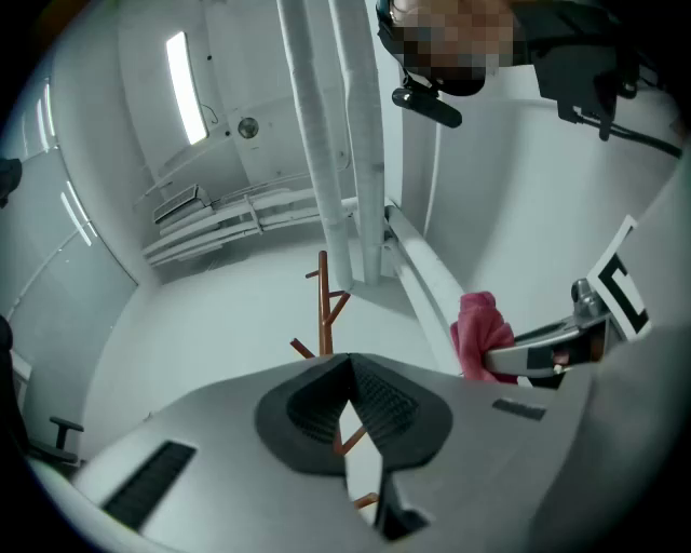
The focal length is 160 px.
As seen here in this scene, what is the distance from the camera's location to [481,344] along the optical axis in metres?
0.132

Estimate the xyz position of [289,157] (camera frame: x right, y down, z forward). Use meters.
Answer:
(-0.557, -1.169, 1.297)

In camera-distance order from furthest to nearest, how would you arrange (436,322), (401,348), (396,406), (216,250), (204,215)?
1. (216,250)
2. (204,215)
3. (401,348)
4. (436,322)
5. (396,406)

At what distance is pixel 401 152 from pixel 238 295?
1353 mm

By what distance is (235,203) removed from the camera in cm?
117.5

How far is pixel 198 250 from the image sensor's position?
4.120ft

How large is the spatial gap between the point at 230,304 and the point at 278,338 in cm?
51.4

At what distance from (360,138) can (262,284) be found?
1125 millimetres

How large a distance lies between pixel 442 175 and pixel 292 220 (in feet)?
3.954

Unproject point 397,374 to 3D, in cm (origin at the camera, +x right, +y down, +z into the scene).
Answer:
(2.6, 5.1, 7.6)

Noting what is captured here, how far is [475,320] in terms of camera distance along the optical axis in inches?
5.38

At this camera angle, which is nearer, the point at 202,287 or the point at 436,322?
the point at 436,322

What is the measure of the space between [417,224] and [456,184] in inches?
12.83

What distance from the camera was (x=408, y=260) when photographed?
2.445 ft

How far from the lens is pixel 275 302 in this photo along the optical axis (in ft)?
3.390

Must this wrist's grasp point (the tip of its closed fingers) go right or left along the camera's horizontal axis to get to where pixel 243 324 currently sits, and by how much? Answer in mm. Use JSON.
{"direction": "left", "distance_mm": 670}

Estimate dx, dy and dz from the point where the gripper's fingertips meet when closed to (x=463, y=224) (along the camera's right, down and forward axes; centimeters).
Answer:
(44.2, -26.3, 42.1)

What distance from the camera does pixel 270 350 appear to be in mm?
790

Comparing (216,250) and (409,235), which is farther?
(216,250)

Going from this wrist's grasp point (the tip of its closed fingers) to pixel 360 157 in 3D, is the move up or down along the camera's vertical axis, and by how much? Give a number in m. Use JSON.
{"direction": "up", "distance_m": 0.519}

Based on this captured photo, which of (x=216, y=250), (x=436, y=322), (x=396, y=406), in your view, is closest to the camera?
(x=396, y=406)

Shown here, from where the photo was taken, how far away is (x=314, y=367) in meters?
0.086

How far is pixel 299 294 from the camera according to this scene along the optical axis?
1.088 m

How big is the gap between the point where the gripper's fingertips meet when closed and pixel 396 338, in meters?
0.836

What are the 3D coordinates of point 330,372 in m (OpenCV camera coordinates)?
(-0.010, 0.055, 0.085)

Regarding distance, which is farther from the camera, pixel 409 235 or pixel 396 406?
pixel 409 235

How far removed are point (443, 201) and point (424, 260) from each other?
0.345 meters
